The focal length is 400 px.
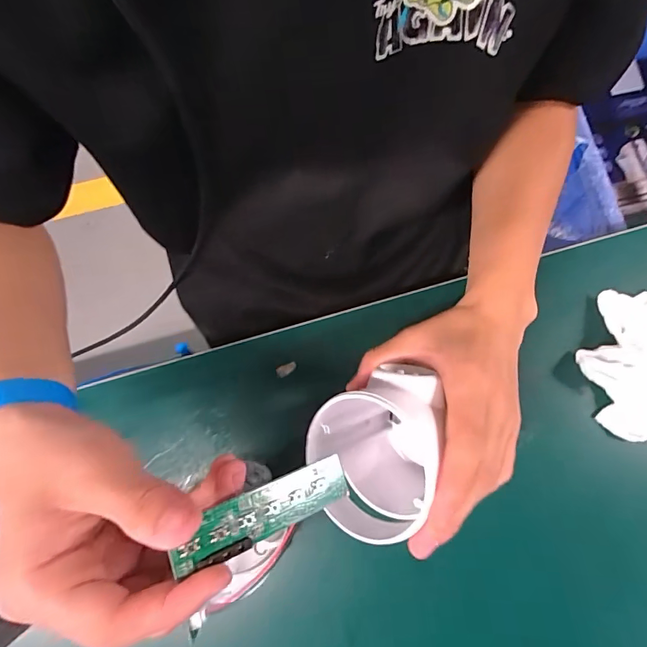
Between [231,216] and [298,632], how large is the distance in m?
0.417

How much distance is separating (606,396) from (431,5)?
30.0 centimetres

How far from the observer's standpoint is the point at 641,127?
2.401ft

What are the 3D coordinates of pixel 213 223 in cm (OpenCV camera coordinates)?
(-9.6, -8.9, 36.6)

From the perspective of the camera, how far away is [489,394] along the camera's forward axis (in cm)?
21.0

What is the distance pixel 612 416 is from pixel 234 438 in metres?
0.298

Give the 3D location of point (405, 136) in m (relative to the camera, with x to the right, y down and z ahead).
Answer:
(0.074, -0.167, 0.353)

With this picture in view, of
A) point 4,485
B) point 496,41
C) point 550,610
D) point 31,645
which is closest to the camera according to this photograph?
point 4,485

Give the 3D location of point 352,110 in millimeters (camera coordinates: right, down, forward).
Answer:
(27, -190, 355)

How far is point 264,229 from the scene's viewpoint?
0.381 metres

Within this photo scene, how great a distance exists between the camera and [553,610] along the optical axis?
0.360m

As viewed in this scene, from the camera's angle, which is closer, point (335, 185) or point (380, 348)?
point (380, 348)

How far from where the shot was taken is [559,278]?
34.7cm

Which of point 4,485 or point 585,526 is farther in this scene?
point 585,526

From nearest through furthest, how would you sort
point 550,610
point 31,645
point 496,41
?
point 496,41 < point 31,645 < point 550,610

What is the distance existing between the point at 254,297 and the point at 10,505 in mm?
238

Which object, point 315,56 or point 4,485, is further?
point 315,56

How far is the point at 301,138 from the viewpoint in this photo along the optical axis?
0.367 meters

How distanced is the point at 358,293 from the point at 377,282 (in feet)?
0.072

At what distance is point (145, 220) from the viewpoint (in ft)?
1.261

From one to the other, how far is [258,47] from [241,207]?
0.127 meters

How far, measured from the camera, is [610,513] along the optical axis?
356 mm

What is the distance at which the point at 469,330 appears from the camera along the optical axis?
24.2 centimetres
